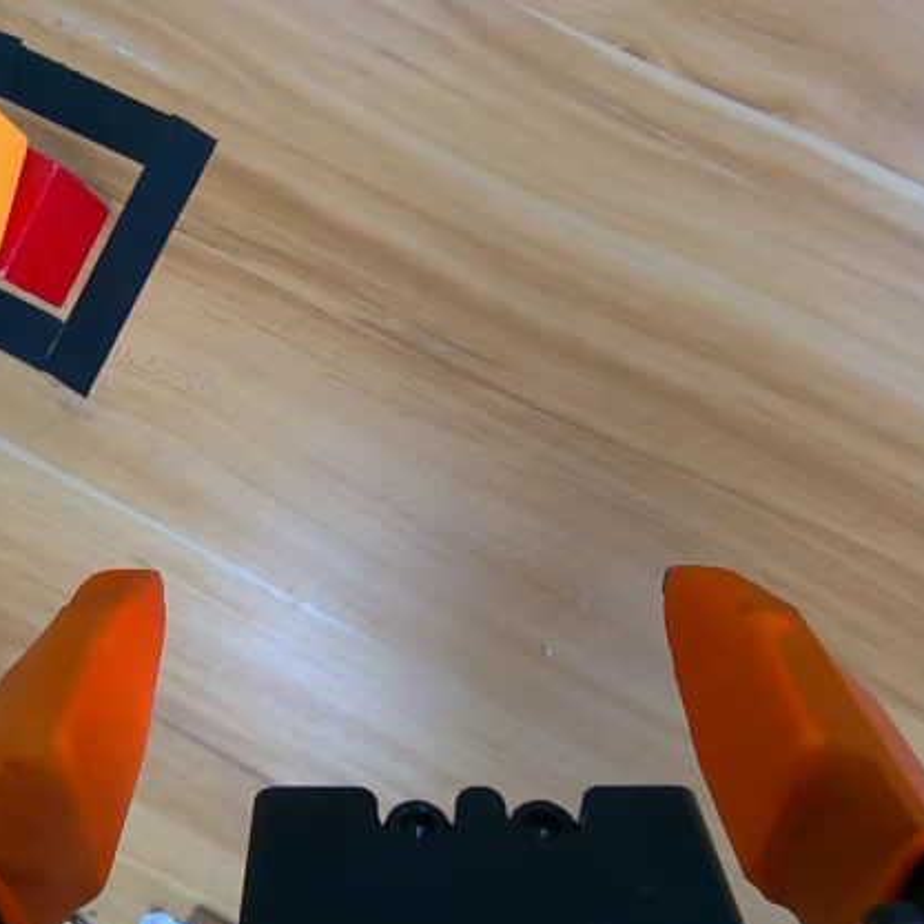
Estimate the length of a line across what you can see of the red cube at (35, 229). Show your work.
True size ≈ 4.0 cm
Edges: (5, 278), (71, 173)
Apparent size = √((71 − 5)² + (278 − 173)²) = 124 px
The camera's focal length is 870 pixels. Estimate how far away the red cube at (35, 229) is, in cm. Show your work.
Distance from the camera = focal length × true size / apparent size = 870 × 4.0 / 124 = 28.1 cm
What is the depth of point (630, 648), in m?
0.296
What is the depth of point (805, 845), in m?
0.104
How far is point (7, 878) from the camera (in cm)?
9.0
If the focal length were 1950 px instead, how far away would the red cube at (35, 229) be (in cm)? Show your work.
Distance from the camera = focal length × true size / apparent size = 1950 × 4.0 / 124 = 62.9 cm
